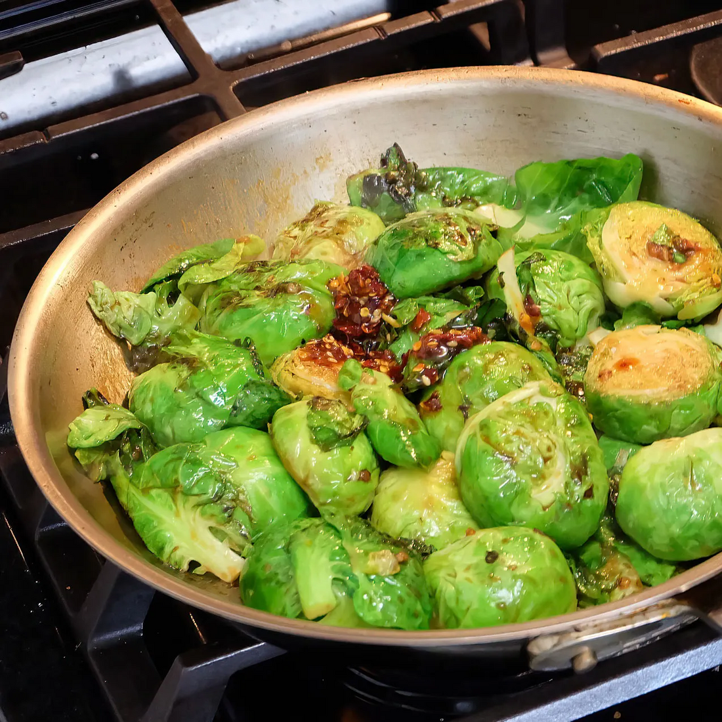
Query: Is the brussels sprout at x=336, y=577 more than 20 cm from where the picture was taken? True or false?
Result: True
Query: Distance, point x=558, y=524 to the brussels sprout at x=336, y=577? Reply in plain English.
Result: Somewhere around 5.6 cm.
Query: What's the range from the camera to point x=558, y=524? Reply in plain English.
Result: It's about 26.8 cm away.
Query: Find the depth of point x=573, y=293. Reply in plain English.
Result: Maybe 31.8 cm.
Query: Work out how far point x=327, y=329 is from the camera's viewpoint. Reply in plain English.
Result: Its depth is about 32.4 cm.
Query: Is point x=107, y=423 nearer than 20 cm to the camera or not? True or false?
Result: False
